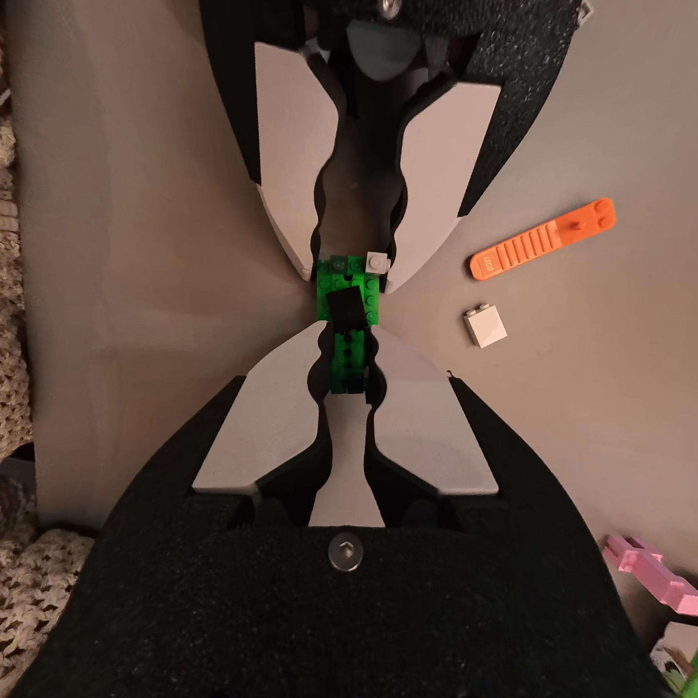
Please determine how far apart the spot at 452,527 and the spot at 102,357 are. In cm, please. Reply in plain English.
In the real scene, the spot at 452,527 and the spot at 102,357 are separated by 20.6 centimeters, point to point.
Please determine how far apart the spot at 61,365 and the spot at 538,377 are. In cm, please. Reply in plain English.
In the real scene, the spot at 61,365 and the spot at 538,377 are separated by 28.8 centimeters, point to point.
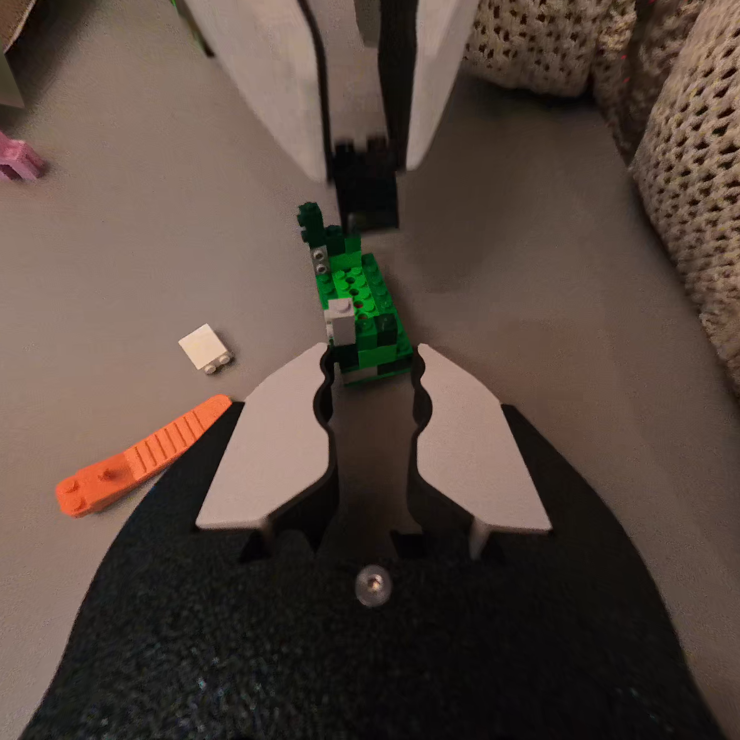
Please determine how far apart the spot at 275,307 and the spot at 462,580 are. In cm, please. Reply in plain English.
In the real scene, the spot at 275,307 and the spot at 462,580 are separated by 15.2 centimeters, point to point.
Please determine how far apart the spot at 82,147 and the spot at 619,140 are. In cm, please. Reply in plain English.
In the real scene, the spot at 82,147 and the spot at 619,140 are separated by 37.6 centimeters, point to point.
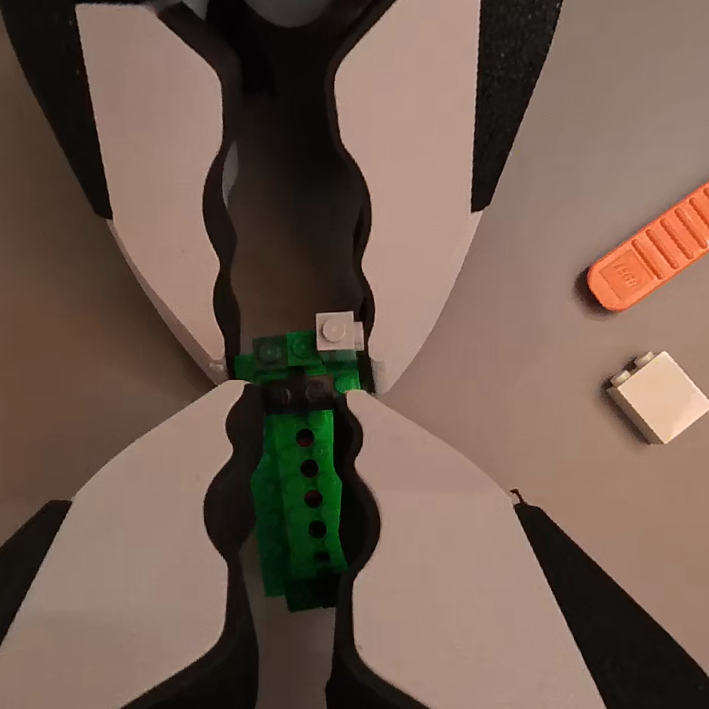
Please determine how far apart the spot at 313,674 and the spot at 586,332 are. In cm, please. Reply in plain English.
In the real scene, the spot at 313,674 and the spot at 586,332 are separated by 12.4 centimeters, point to point.
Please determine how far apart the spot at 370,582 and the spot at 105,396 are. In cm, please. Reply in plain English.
In the real scene, the spot at 370,582 and the spot at 105,396 are separated by 12.8 centimeters, point to point.
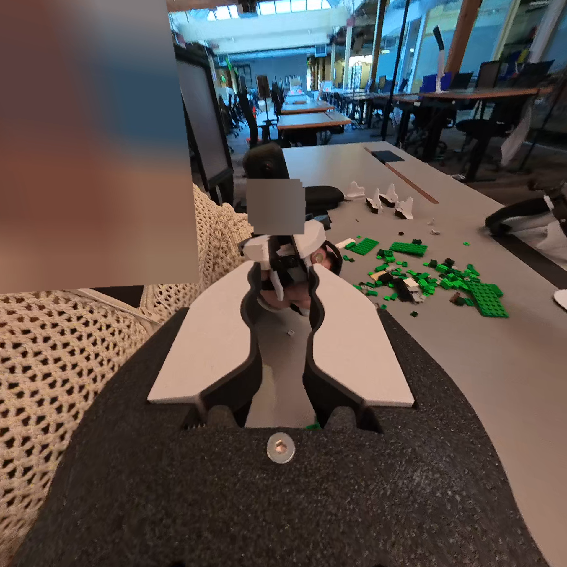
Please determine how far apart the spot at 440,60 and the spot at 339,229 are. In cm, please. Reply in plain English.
In the real scene, the spot at 440,60 and the spot at 339,229 are separated by 362.7 centimeters, point to point.
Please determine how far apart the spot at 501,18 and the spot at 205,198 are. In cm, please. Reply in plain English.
In the real scene, the spot at 501,18 and the spot at 205,198 are separated by 727.4 centimeters, point to point.
